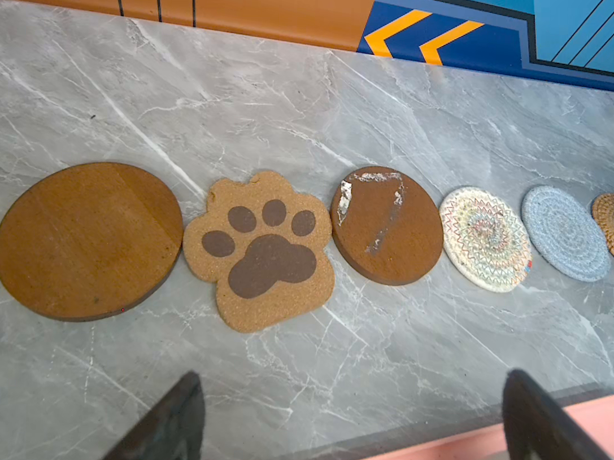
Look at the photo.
How far in front of the tool tip does the blue-grey woven round near column 567, row 236 sit along the gripper's pointing direction, ignoring sideways offset in inches? Leave out the unit.
Answer:
11.0
How far in front of the tool tip does the cream woven round near column 488, row 248 sit along the gripper's pointing direction, ignoring sideways offset in inches? Leave out the unit.
Answer:
9.4
How far in front of the tool tip does the paw-print coaster near column 258, row 239 sit along the gripper's pointing direction, ignoring sideways offset in inches? Leave out the unit.
Answer:
7.4
How far in front of the tool tip does the scuffed brown disc near column 88, row 234 sit along the gripper's pointing direction, ignoring sideways offset in inches? Leave out the unit.
Answer:
6.2
In the photo, does the cream woven round near column 488, row 248 appear to the left of the hand? Answer yes or no.
Answer:
no
Where is the paw-print coaster near column 258, row 239 left-right relative to the gripper fingers, and how far in inches?
Answer:
2.9 to the left
